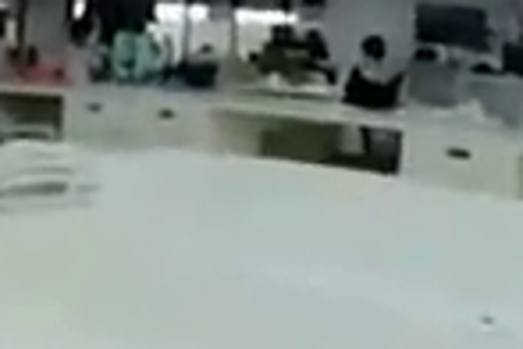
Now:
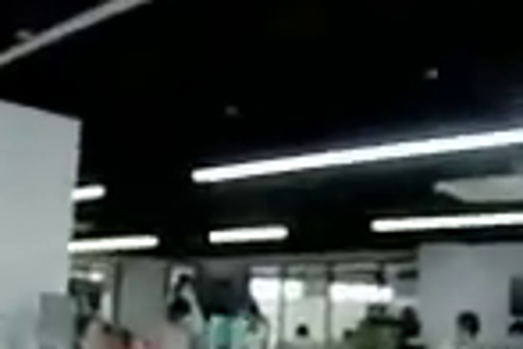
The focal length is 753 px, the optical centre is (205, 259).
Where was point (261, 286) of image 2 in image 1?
[166, 9]
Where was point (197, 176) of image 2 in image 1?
out of view
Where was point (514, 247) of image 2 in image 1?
out of view
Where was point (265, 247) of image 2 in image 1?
out of view
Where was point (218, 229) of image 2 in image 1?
out of view
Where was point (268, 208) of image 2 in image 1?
out of view
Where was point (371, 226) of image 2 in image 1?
out of view
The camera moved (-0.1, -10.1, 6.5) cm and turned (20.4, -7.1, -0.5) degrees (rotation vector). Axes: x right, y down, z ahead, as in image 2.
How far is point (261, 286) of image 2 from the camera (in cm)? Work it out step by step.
In image 1: (166, 9)
Lens distortion: too large to triangulate
Depth by eye ≈ 562.5 cm
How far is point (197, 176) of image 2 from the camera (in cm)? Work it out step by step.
In image 1: out of view, so can't triangulate
Depth by eye ≈ 560.2 cm
